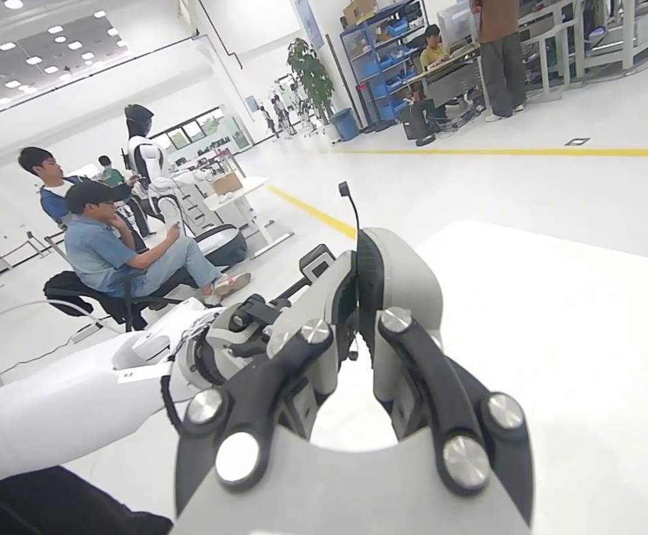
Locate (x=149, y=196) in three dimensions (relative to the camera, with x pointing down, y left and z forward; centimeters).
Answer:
(-63.6, 149.8, 273.4)

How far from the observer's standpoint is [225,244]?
2844mm

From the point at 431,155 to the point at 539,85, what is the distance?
5.097 feet

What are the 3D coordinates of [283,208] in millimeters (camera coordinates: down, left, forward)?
(-744, 471, 3745)

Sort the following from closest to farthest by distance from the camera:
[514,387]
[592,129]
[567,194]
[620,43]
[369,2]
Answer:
[514,387] → [567,194] → [592,129] → [620,43] → [369,2]

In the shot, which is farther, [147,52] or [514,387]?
[147,52]

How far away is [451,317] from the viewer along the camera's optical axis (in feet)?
1.616

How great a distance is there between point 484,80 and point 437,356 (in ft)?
12.743

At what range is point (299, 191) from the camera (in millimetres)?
4062

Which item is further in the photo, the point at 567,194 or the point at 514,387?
the point at 567,194

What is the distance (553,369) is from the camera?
13.98 inches

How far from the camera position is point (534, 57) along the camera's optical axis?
9.652 feet

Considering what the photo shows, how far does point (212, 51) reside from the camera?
578.9cm

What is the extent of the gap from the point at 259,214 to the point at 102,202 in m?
1.995

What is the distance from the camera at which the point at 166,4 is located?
5435 mm

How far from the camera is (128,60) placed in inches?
213.32

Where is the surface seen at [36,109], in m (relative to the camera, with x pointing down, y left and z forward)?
(-2.586, 4.598, 5.198)

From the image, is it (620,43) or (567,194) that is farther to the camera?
(620,43)

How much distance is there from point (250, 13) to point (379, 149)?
4.295 metres

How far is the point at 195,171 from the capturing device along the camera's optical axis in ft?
8.876

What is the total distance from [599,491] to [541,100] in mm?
3941

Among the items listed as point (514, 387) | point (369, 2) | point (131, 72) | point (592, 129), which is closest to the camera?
point (514, 387)
